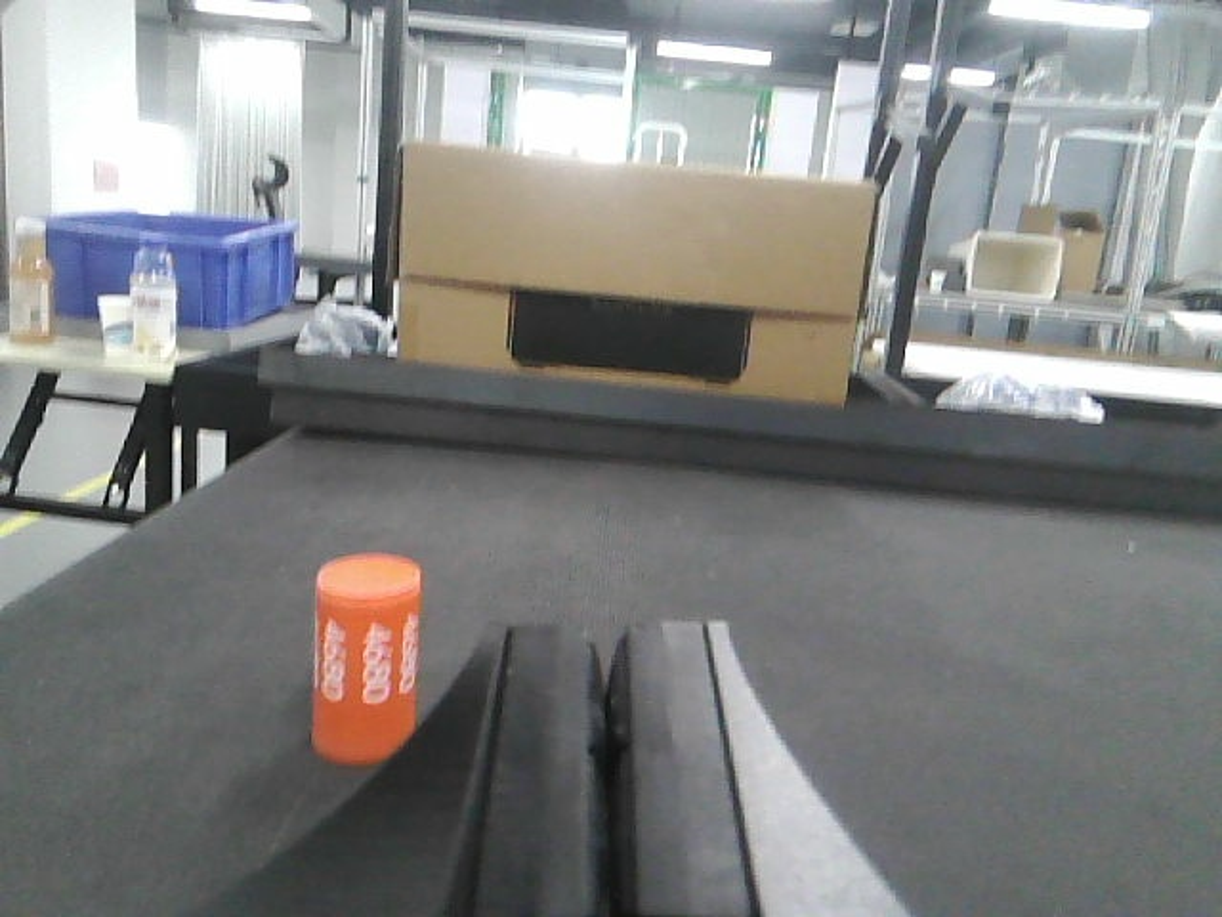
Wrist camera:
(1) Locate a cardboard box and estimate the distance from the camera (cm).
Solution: [631, 274], 92.4 centimeters
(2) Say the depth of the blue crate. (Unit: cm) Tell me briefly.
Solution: 151.3 centimeters from the camera.
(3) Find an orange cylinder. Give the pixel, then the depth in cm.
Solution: [365, 656], 40.3 centimeters
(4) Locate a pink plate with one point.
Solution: I can't tell, because I don't see any pink plate.
